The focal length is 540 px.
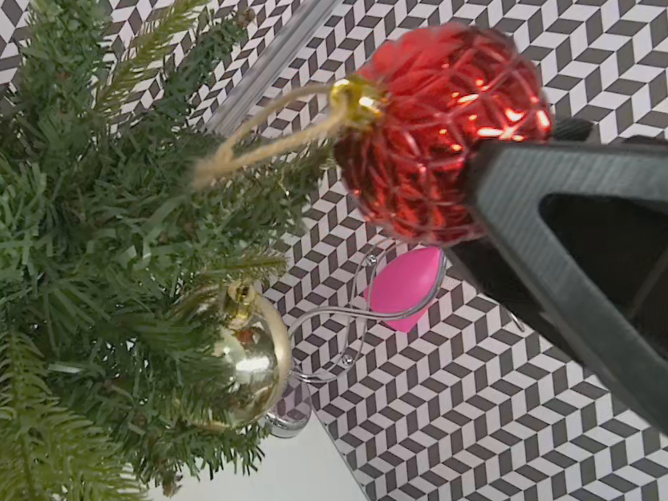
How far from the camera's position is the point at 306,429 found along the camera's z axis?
0.767 meters

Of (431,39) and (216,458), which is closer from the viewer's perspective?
(431,39)

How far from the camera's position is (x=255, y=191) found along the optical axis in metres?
0.171

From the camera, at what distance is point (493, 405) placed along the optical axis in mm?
778

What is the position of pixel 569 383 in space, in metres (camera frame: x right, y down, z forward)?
(0.267, 0.146, 0.746)

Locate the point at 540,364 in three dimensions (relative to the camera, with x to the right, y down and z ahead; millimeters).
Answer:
(238, 128, 754)

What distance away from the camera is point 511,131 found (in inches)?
5.55

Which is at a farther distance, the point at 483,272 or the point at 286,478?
the point at 286,478

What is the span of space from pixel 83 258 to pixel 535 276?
0.413 ft

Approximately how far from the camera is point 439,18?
75.8cm

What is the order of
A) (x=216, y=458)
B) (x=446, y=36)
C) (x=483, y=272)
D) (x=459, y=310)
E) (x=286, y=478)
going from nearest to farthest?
(x=446, y=36)
(x=483, y=272)
(x=216, y=458)
(x=286, y=478)
(x=459, y=310)

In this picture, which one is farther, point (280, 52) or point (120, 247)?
point (280, 52)

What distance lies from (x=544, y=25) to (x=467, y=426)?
48.6 centimetres

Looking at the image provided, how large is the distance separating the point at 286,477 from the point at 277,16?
1.908 feet

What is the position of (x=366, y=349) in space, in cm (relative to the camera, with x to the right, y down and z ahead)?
(3.6, 13.2, 82.4)

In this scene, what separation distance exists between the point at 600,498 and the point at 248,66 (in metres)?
0.687

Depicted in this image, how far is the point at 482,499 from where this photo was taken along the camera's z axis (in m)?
0.797

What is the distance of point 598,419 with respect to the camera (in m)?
0.741

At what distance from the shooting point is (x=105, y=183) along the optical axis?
0.162 m

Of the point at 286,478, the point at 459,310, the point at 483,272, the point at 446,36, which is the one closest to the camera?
the point at 446,36

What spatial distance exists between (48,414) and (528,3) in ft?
2.390

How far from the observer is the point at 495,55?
141mm

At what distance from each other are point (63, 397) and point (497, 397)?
674 mm
